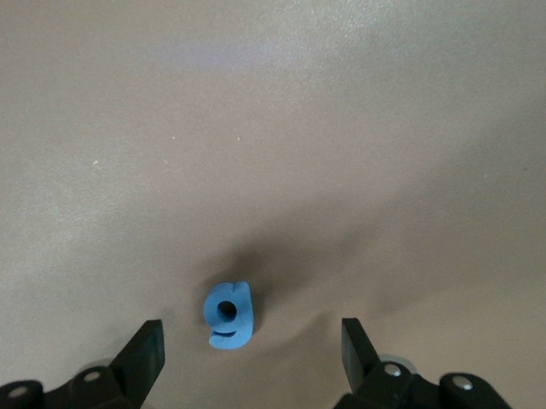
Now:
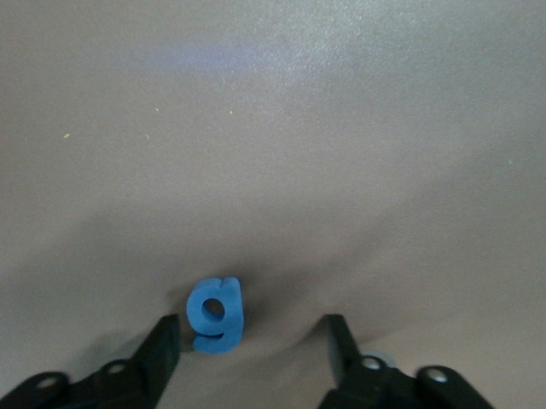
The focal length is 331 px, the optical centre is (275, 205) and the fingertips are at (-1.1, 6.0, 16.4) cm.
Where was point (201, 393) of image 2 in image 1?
[217, 383]
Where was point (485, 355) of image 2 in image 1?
[480, 332]
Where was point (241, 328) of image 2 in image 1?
[251, 326]
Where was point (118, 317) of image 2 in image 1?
[132, 308]
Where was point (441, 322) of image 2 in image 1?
[438, 303]
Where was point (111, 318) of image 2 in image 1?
[125, 309]
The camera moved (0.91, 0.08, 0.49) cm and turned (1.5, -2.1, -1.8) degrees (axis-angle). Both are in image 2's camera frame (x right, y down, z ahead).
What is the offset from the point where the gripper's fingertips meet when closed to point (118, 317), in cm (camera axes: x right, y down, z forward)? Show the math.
In image 1: (132, 308)
Lens distortion: small
With the camera's turn undone = (132, 308) rotated by (-1.5, 2.1, 1.8) degrees = (142, 312)
Shift in x = 142 - 118 = 24 px
Pixels from centre = 142 - 275 = -133 px
Depth = (focal length * move right - pixels from centre * move ahead) / shift = (331 * 0.91 - (-133) * 0.49) / 24 = (301.21 - (-65.17)) / 24 = 366.38 / 24 = 15.3 cm
Right of the camera = (x - centre x) * depth / focal length = (118 - 275) * 15.3 / 331 = -7.3 cm
Down from the camera = (y - centre y) * depth / focal length = (317 - 205) * 15.3 / 331 = 5.2 cm
Offset = (right, down, depth) - fingertips = (-7.3, 5.2, 15.3) - (-1.1, 6.0, 16.4) = (-6.2, -0.8, -1.1) cm
Between the fingers? no
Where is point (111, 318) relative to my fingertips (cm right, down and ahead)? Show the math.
In image 1: (125, 309)
Lens distortion: small
With the camera's turn undone = (125, 309) rotated by (-1.5, 2.1, 1.8) degrees = (135, 312)
Shift in x = 135 - 111 = 24 px
Pixels from centre = 135 - 275 = -140 px
Depth = (focal length * move right - pixels from centre * move ahead) / shift = (331 * 0.91 - (-140) * 0.49) / 24 = (301.21 - (-68.6)) / 24 = 369.81 / 24 = 15.4 cm
Right of the camera = (x - centre x) * depth / focal length = (111 - 275) * 15.4 / 331 = -7.6 cm
Down from the camera = (y - centre y) * depth / focal length = (318 - 205) * 15.4 / 331 = 5.3 cm
Offset = (right, down, depth) - fingertips = (-7.6, 5.3, 15.4) - (-1.1, 6.0, 16.4) = (-6.5, -0.7, -1.0) cm
Between the fingers? no
